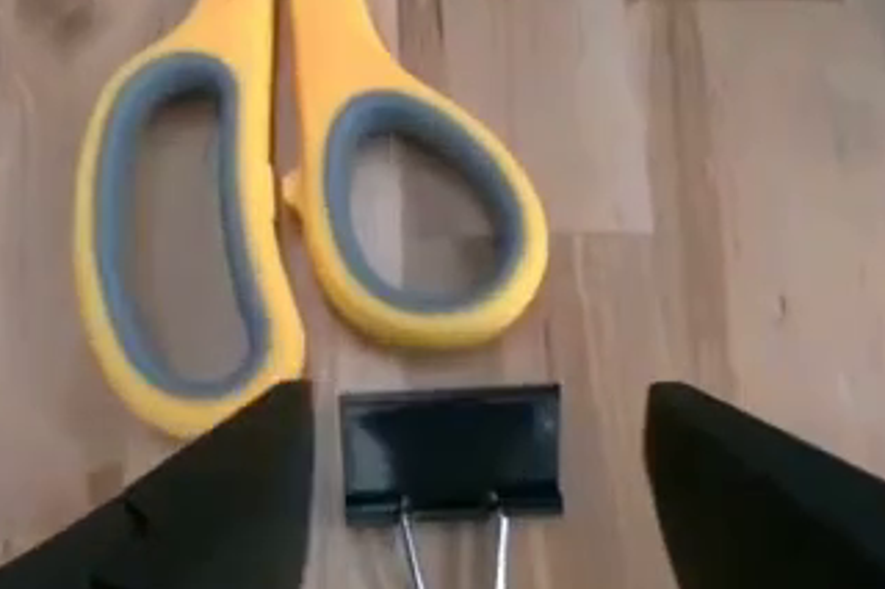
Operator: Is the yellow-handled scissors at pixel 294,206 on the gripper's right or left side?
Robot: left
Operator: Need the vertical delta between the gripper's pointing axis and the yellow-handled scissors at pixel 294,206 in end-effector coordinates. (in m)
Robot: up 0.011
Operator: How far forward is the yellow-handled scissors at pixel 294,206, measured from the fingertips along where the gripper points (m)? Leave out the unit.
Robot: 0.052
